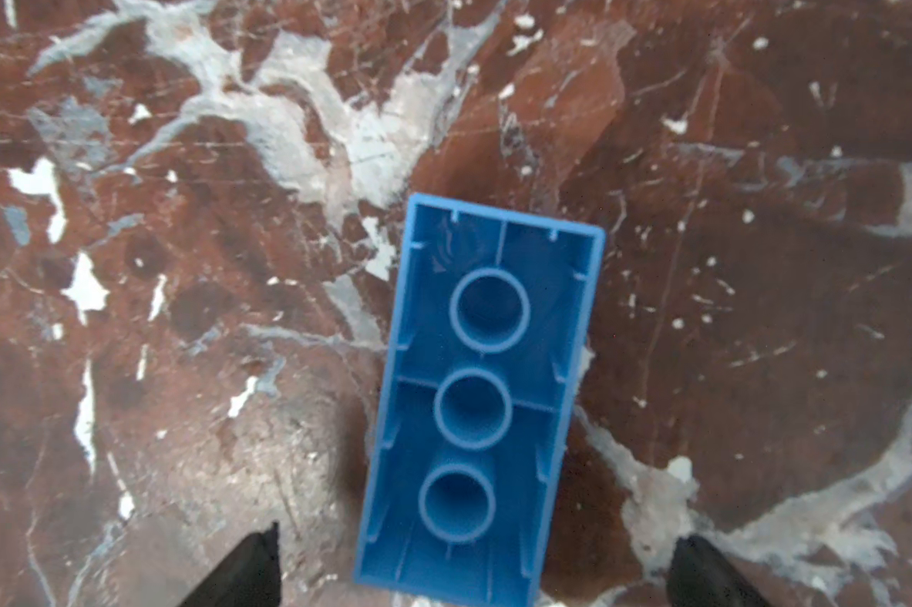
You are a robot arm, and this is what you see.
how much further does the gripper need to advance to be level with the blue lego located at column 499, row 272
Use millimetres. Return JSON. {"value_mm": 13}
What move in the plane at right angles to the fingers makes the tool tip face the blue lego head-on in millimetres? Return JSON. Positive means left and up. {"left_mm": -6, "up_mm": 48}
